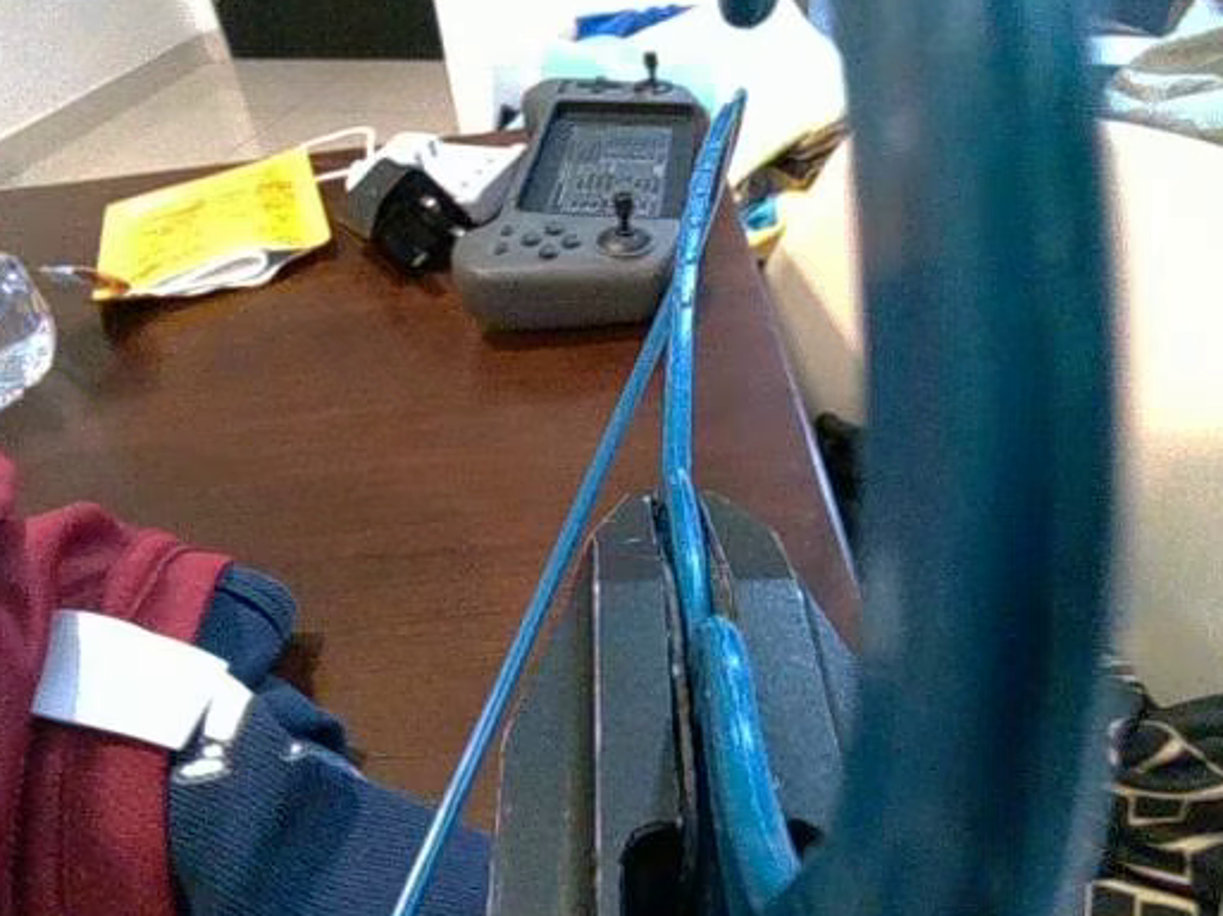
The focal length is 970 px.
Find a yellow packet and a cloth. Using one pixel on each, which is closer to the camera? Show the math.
Yellow packet: at (222, 230), depth ~ 52.7 cm
Cloth: at (1, 836), depth ~ 17.9 cm
Depths: 17.9 < 52.7
Closer to the camera: cloth
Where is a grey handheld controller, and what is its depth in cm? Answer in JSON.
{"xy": [578, 251], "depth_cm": 41.0}
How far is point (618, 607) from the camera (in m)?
0.080
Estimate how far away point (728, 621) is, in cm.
7.8
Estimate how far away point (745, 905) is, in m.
0.058
